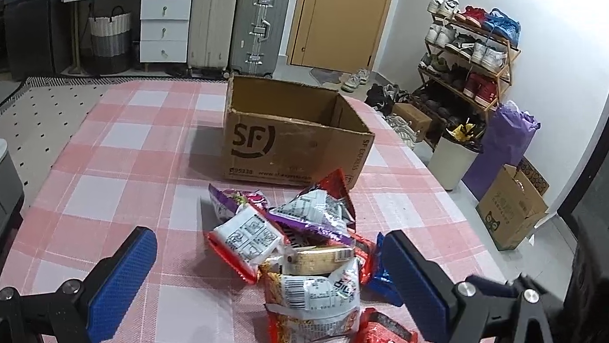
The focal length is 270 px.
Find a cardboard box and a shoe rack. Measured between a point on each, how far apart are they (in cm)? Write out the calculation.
Cardboard box: pixel (287, 133), depth ~ 44.5 cm
Shoe rack: pixel (428, 75), depth ~ 223.8 cm
Gap in the image plane ~ 171.0 cm
Depth gap = 223.8 - 44.5 = 179.3 cm
Straight-line distance = sqrt(gap in the image plane**2 + depth gap**2) = sqrt(171.0**2 + 179.3**2) = 247.8 cm
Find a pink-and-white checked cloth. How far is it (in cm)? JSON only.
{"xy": [140, 160], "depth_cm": 50.0}
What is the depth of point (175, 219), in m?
0.397
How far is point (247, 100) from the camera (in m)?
0.593
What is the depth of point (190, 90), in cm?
79.2
